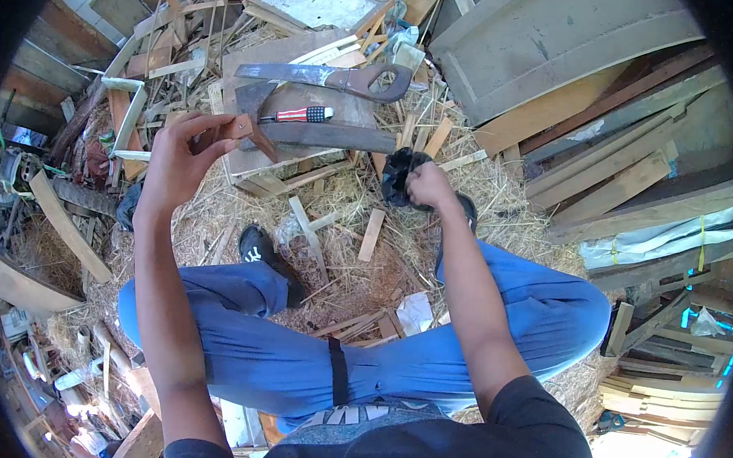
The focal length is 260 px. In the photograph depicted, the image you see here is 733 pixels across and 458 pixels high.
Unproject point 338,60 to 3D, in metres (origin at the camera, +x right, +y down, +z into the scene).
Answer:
(-0.054, -0.331, 0.423)

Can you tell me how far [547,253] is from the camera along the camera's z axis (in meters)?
0.759

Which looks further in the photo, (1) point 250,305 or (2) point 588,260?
(2) point 588,260

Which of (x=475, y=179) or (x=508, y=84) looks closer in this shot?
(x=508, y=84)

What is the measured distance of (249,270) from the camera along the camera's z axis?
513 millimetres

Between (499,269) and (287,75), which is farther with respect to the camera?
(499,269)

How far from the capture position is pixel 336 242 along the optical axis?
713mm

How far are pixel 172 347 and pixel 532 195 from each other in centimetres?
93.7

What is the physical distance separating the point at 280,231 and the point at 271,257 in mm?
82

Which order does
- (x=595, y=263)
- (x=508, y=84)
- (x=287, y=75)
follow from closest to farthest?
(x=287, y=75) → (x=508, y=84) → (x=595, y=263)

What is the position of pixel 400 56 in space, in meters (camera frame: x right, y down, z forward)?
(0.111, -0.572, 0.706)

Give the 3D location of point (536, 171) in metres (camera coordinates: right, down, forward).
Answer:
(0.594, -0.206, 0.739)

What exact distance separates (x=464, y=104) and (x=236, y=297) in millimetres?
848

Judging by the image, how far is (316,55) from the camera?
1.388 ft

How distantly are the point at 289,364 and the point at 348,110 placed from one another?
1.477ft

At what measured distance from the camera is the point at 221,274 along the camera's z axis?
452 mm

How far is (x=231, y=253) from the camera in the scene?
0.709m

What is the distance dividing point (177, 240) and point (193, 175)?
650 mm

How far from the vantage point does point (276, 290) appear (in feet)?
1.887

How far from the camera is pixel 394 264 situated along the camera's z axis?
747 mm

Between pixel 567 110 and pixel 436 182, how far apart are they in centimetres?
50.5

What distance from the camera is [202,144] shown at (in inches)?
10.49

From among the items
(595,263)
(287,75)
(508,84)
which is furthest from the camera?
(595,263)
